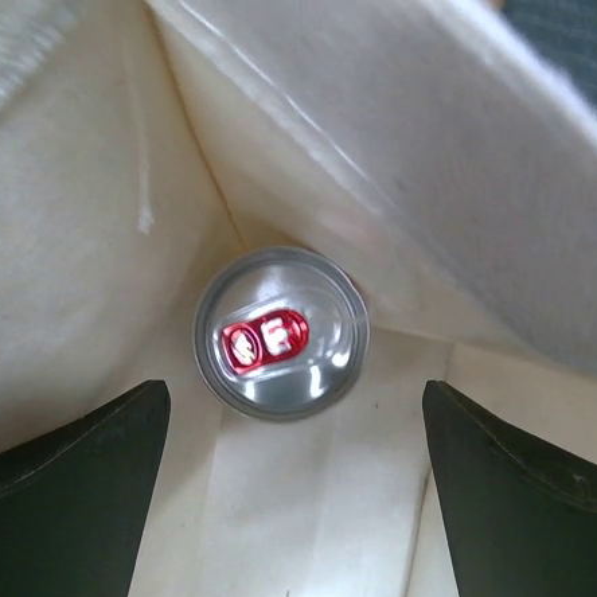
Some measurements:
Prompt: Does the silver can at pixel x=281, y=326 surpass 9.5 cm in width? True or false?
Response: false

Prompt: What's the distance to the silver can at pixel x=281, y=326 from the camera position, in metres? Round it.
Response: 0.15

